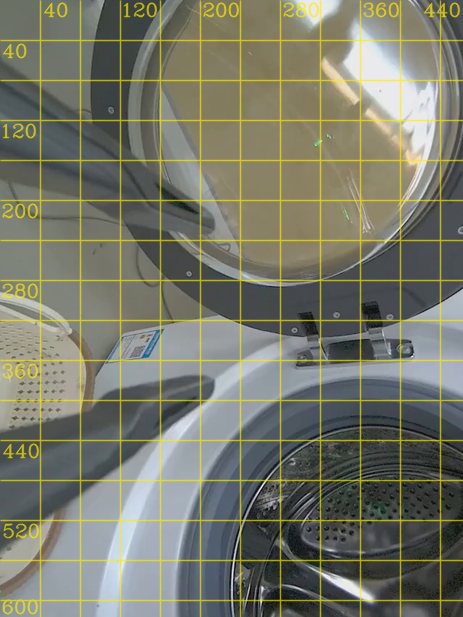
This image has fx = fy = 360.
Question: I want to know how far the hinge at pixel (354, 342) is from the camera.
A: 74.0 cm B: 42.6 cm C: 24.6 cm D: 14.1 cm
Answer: B

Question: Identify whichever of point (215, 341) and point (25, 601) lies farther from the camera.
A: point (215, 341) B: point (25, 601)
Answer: A

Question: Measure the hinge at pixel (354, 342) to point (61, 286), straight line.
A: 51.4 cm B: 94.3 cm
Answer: A

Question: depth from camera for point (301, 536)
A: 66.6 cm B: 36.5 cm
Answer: A

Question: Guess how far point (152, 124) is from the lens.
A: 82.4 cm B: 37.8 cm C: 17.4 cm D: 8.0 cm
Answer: B

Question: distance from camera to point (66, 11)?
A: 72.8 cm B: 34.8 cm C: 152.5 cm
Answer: A

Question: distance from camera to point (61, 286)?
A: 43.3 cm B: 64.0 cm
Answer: B

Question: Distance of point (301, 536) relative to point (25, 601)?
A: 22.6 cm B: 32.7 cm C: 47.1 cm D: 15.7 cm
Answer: C

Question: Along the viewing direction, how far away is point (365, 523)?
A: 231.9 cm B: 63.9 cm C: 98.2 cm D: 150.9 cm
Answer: B

